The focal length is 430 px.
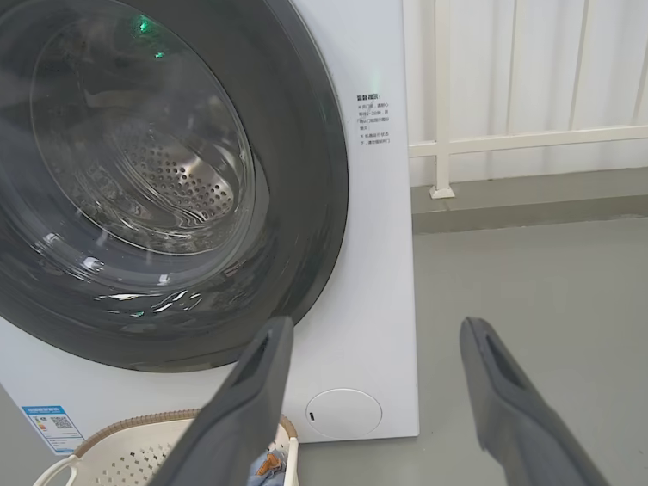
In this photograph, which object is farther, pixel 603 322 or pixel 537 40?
pixel 537 40

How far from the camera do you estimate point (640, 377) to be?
0.655 meters

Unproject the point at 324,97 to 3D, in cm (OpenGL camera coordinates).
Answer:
(0.0, 11.9, -35.7)

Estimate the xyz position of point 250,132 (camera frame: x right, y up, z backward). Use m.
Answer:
(-0.067, 0.101, -0.403)

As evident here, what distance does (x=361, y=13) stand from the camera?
0.366m

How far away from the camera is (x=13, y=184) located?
19.39 inches

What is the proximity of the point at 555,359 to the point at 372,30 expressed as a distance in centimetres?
64.6

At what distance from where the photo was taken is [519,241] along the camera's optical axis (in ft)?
3.685

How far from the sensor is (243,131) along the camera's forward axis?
421mm

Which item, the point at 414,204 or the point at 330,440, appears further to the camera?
the point at 414,204

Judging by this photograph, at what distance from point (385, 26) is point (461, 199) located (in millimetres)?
972

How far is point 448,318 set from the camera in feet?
2.864

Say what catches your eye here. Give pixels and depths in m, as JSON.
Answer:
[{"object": "white railing", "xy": [630, 132], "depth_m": 1.155}]

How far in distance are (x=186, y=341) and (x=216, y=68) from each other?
0.298 metres

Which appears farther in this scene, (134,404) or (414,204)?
(414,204)

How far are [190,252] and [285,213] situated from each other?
16.7 cm

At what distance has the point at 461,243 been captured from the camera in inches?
45.76

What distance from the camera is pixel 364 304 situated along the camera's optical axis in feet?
1.653
